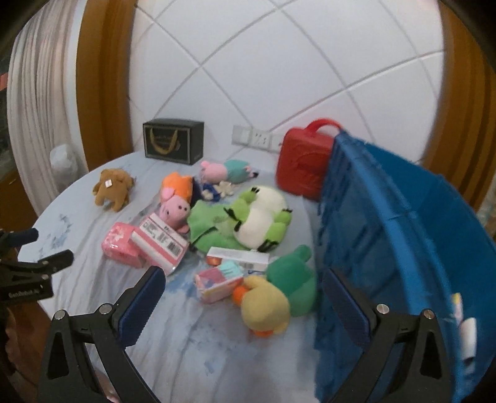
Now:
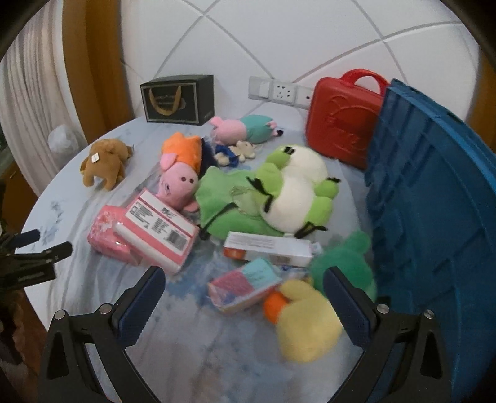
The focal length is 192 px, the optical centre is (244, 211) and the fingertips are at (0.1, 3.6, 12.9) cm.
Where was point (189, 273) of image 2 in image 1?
[180, 275]
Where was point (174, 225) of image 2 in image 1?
[172, 239]
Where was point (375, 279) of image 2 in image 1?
[315, 277]
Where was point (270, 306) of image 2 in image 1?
[237, 292]
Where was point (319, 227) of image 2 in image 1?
[274, 242]
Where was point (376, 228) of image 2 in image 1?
[319, 244]
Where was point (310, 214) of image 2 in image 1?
[268, 234]
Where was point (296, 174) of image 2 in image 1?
[260, 207]
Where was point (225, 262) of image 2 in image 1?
[207, 268]
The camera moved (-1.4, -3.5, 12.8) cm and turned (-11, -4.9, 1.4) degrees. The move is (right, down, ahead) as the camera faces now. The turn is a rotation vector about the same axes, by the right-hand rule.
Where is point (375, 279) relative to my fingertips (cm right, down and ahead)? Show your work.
Match in image 1: (315, 277)
Lens distortion: too large to triangulate
Depth ≈ 21.4 cm
Right of the camera ≈ 18.7 cm
Down from the camera ≈ 9.7 cm
From the fingertips = (right, down, depth) - fingertips = (18.7, 9.7, 21.4) - (0.1, 3.6, 12.9) = (18.6, 6.1, 8.5) cm
Between the fingers? no
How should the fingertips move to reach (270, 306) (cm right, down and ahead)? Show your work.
Match in image 1: (237, 292)
Lens distortion: small
Without the rotation = (237, 292) rotated by (11, 4.9, -1.4) degrees = (255, 251)
Disparity in y = 251 - 306 = -55 px
Pixels from centre = 251 - 211 = 40 px
Depth = (focal length * move down - pixels from centre * move ahead) / disparity = (192 * (-3.5) - 40 * 12.8) / (-55) = (-672 - 512) / (-55) = -1184 / (-55) = 21.5 cm
Right of the camera ≈ 3.2 cm
Down from the camera ≈ 11.7 cm
From the fingertips = (right, down, depth) - fingertips = (3.2, 11.7, 21.5) - (0.1, 3.6, 12.9) = (3.1, 8.1, 8.6) cm
Between the fingers? no
